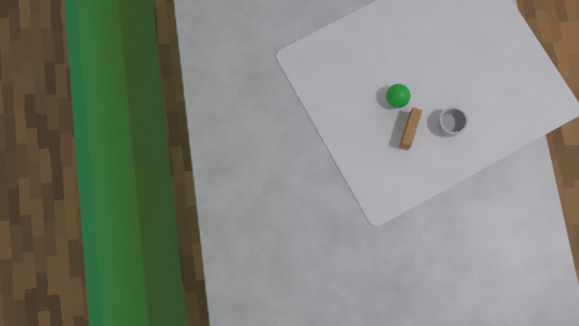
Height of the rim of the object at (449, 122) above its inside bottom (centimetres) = 3
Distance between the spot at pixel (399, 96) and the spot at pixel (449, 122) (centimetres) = 11
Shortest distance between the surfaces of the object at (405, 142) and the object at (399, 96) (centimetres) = 1
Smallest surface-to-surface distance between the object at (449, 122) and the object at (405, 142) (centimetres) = 3
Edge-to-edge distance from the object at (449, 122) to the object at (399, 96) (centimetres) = 6
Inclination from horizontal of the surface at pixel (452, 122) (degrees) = 0
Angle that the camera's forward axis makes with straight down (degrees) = 11
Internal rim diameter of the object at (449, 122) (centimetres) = 4
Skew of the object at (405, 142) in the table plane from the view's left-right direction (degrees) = 71
